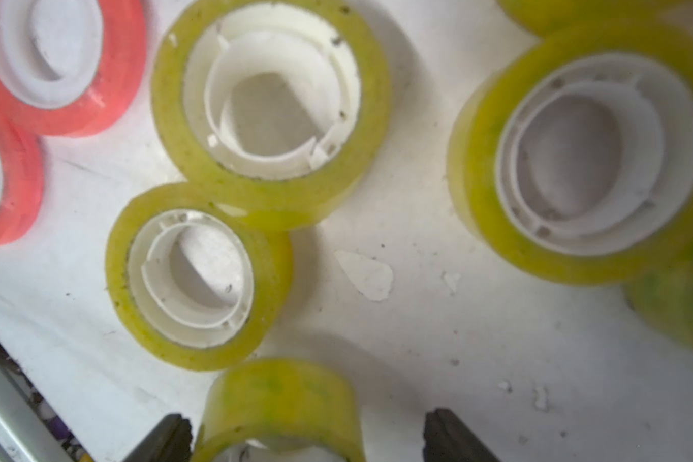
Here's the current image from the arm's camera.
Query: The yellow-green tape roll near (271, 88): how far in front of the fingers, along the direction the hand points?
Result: 3.8 cm.
